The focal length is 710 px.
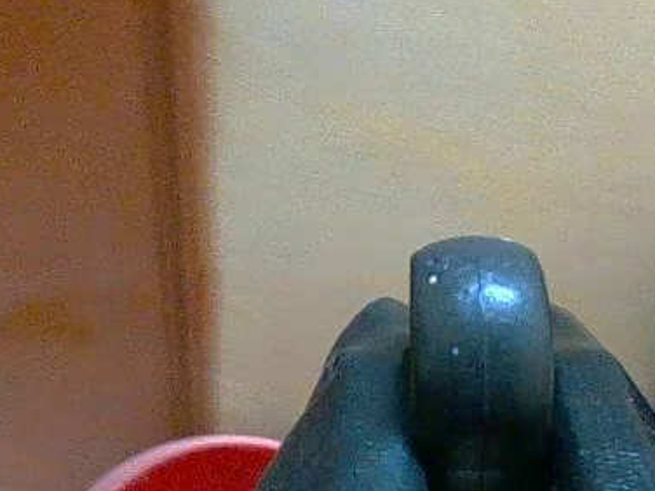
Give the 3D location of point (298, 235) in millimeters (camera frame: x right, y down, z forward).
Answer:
(-25, -8, 648)

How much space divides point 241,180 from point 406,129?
15.5 cm

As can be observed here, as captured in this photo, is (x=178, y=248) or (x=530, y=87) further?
(x=178, y=248)

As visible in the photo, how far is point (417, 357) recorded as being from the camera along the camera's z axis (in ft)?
0.215

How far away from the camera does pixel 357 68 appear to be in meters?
0.541

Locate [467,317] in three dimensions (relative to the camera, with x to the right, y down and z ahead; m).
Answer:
(0.013, 0.007, 0.064)

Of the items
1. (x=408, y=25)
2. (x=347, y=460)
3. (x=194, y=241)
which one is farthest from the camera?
(x=194, y=241)

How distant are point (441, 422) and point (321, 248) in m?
0.587

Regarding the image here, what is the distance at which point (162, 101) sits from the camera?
0.598 m

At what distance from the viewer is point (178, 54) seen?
22.38 inches

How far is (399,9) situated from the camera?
508 mm

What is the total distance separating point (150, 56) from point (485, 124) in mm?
265

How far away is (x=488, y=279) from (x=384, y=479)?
21 millimetres

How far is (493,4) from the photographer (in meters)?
0.491

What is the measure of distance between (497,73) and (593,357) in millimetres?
477

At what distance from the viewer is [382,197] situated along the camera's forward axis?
0.604 meters

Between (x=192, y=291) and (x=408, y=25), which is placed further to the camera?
(x=192, y=291)

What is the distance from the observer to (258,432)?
0.827 meters

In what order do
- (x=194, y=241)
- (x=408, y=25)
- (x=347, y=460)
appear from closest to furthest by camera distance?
(x=347, y=460)
(x=408, y=25)
(x=194, y=241)

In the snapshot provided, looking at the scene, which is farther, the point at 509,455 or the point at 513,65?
the point at 513,65

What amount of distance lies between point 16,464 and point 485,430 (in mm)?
1001

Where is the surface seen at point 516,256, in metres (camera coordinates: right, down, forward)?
(0.020, 0.001, 0.073)

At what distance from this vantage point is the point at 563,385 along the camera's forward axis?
6.9cm
